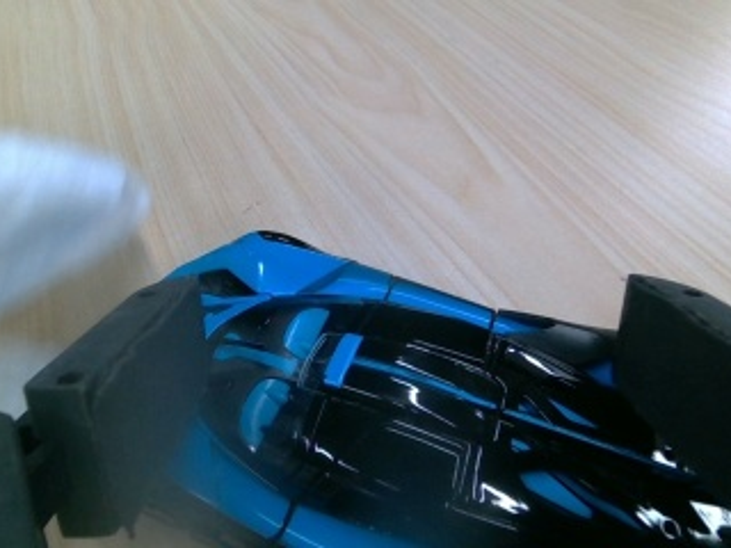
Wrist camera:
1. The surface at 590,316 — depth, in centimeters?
14.0
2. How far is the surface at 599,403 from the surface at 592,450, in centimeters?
0.8
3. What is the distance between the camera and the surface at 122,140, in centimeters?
19.4
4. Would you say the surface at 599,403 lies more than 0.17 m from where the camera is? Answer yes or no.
No.
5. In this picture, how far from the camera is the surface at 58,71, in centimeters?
22.9
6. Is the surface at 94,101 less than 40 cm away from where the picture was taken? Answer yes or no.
Yes.
